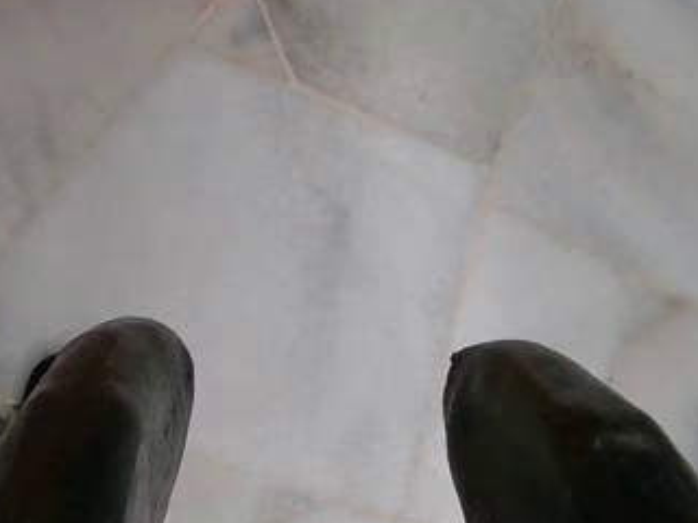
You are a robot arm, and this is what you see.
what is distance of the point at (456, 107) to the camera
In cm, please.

around 72.2 cm

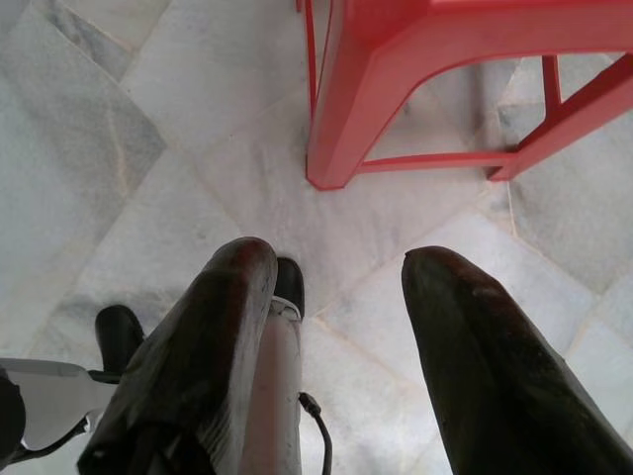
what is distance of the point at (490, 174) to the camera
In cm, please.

around 63.4 cm

